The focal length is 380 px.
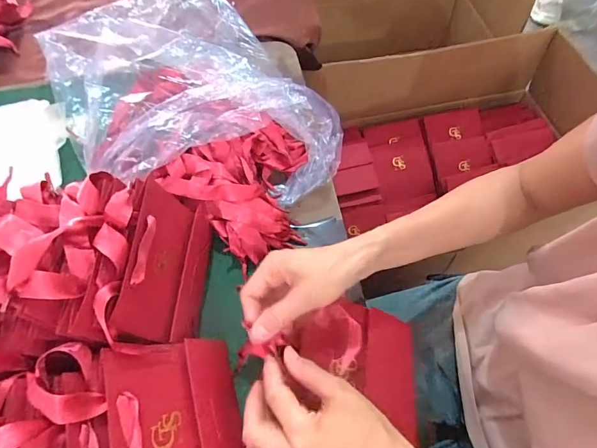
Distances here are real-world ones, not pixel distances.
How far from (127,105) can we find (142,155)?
0.242 feet

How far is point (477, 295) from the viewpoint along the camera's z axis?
0.485 metres

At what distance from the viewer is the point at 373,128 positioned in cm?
87.7

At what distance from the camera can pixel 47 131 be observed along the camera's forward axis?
556 millimetres

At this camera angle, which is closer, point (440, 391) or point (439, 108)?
point (440, 391)

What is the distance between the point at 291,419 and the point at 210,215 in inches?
9.46

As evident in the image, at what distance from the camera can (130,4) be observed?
60.5cm

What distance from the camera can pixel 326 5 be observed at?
1087 mm

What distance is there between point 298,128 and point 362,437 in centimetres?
34.9

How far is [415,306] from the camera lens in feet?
1.692

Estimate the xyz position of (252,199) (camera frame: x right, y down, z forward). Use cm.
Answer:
(-5.3, -3.1, 45.2)

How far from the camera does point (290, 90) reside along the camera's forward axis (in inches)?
18.31

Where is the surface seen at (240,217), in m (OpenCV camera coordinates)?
(-0.066, -0.009, 0.442)

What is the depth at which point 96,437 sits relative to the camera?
29.4cm

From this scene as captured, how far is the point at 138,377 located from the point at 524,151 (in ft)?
2.772

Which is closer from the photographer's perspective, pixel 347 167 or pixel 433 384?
pixel 433 384

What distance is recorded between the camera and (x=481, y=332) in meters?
0.459

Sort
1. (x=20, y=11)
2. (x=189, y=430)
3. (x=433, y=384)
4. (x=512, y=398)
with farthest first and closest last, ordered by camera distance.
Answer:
(x=20, y=11) → (x=433, y=384) → (x=512, y=398) → (x=189, y=430)

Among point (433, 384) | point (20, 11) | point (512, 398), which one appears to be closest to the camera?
point (512, 398)

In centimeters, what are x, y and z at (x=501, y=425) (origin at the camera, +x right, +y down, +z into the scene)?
(20.9, 20.5, 39.8)

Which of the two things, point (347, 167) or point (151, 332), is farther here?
point (347, 167)

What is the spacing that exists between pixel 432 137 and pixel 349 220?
28.7cm

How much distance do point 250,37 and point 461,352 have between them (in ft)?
1.711
